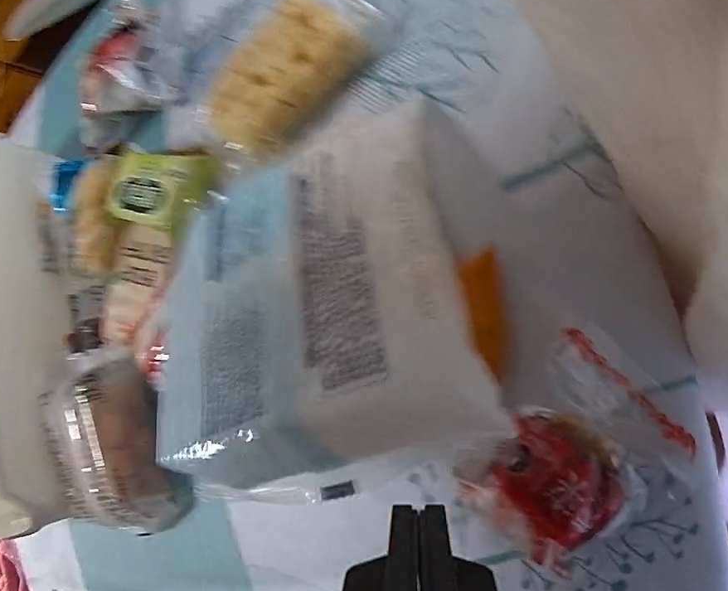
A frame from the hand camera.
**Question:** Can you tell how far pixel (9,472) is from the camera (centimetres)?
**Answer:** 25.1 cm from the camera.

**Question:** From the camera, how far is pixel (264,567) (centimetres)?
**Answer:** Somewhere near 23.4 cm.

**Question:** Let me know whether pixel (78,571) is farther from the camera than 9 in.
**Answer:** Yes.

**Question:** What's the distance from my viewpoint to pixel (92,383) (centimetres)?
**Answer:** I'd say 25.4 cm.

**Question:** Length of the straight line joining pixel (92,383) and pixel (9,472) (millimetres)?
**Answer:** Around 94 mm, point to point.

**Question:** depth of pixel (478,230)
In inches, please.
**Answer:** Approximately 7.6 in.

